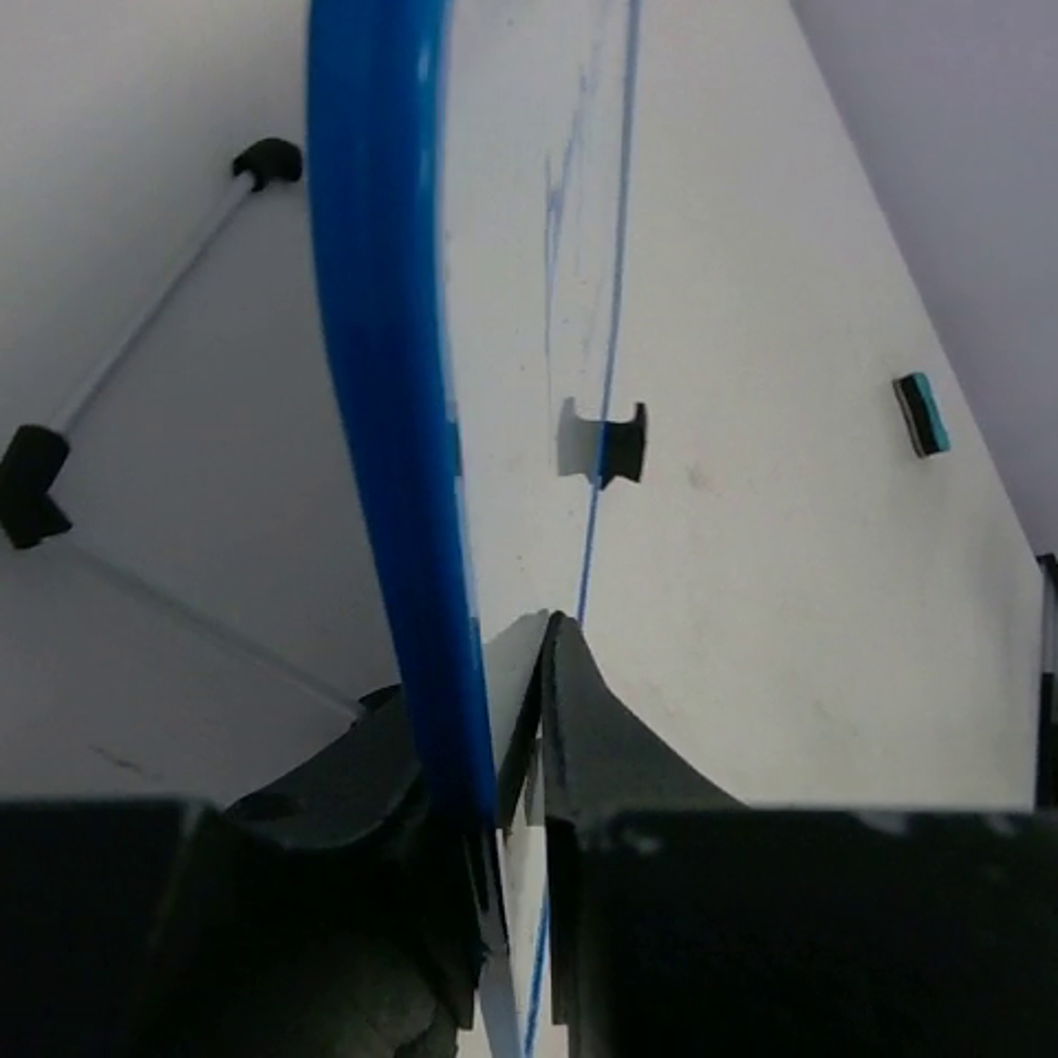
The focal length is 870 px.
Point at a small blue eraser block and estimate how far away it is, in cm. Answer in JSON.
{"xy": [931, 439], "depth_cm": 72.6}
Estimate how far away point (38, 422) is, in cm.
19.4
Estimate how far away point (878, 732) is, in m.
0.51
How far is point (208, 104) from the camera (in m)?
0.26
